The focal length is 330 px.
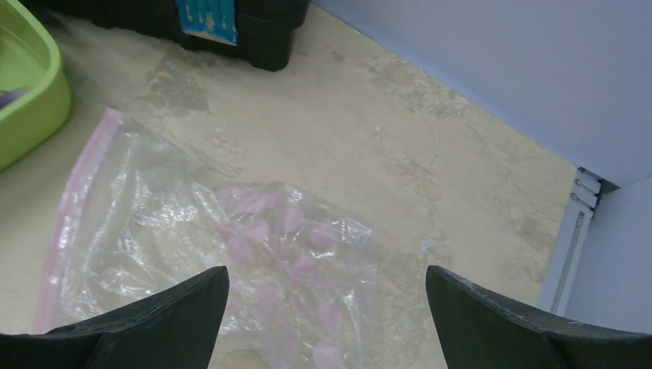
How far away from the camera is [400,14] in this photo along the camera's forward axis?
501 millimetres

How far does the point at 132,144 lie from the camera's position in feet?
1.00

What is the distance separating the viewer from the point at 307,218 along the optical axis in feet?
1.31

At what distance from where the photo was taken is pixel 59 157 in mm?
375

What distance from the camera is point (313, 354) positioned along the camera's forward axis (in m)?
0.34

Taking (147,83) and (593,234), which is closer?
(147,83)

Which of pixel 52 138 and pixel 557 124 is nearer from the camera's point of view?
pixel 52 138

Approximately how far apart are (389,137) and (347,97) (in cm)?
8.6

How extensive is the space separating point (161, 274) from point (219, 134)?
0.18 metres

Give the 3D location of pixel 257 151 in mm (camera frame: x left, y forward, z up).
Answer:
(95, 424, 48)

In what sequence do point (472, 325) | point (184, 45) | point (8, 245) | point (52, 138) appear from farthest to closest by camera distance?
point (184, 45) → point (52, 138) → point (8, 245) → point (472, 325)

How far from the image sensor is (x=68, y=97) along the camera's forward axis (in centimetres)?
36.7

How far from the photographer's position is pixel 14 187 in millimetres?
354

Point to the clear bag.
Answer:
[231, 254]

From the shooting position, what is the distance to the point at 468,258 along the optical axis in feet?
1.37

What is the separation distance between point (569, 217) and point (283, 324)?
0.43 metres

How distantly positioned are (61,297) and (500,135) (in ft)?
1.89

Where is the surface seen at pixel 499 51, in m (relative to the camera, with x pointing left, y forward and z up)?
(-0.234, 0.462, 0.192)
